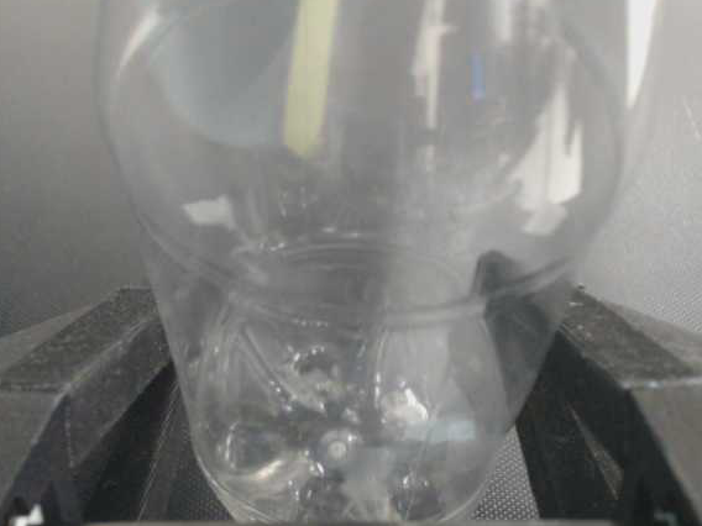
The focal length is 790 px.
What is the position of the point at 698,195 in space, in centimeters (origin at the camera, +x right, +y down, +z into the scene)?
(7.1, -1.4, 16.0)

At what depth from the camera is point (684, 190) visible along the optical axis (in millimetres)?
161

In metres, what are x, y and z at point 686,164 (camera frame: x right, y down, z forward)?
(0.070, -0.021, 0.164)

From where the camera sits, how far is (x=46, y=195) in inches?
5.93

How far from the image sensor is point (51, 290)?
14.0 centimetres

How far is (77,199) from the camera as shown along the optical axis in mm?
151

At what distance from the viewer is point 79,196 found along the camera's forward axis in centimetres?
15.1

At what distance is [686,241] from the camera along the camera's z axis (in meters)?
0.15

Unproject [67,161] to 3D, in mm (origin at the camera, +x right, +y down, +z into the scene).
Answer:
(-56, -20, 156)

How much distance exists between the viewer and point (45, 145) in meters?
0.16

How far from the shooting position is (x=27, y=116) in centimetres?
16.1

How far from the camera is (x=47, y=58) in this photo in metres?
0.17
